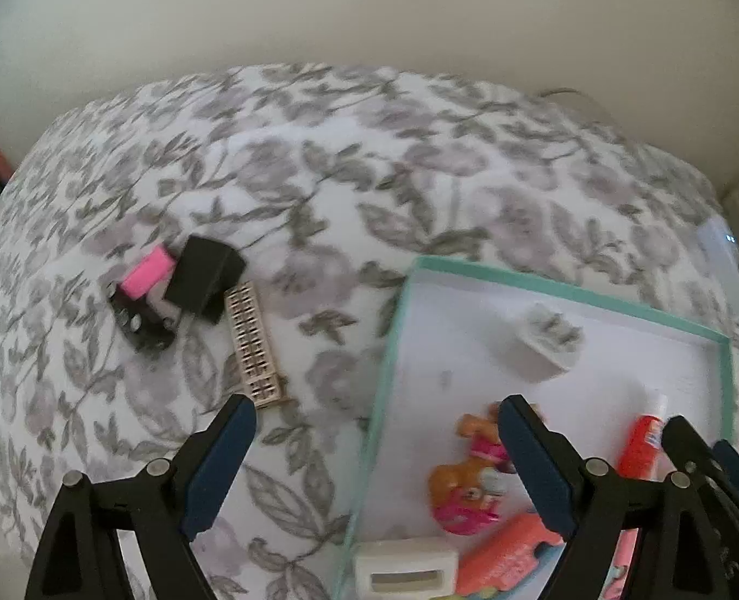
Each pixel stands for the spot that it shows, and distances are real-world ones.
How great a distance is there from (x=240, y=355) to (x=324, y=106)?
0.256 meters

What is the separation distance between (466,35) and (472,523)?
1.479 feet

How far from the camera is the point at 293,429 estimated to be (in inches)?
7.28

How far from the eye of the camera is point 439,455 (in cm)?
17.3

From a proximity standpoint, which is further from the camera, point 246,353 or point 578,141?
point 578,141

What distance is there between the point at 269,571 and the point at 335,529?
0.182 feet

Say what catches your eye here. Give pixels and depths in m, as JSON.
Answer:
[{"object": "gold lattice bar", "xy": [253, 348], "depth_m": 0.190}, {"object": "black block", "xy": [205, 279], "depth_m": 0.197}, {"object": "teal tray", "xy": [565, 291], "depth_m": 0.185}]

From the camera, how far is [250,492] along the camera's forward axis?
0.170m

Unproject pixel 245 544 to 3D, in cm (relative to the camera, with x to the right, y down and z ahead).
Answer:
(-7.7, 15.1, 15.5)

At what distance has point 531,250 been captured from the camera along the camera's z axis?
224 mm

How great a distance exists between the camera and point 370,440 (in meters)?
0.152

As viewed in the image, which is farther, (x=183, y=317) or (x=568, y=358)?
(x=183, y=317)

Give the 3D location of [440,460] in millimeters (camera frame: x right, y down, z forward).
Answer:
(40, 91, 172)

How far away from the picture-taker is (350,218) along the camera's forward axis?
0.787 feet

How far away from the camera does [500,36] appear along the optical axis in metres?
0.276

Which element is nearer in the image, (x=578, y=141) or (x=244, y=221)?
(x=244, y=221)

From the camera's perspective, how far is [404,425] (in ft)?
0.594

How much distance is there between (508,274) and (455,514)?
5.34 inches
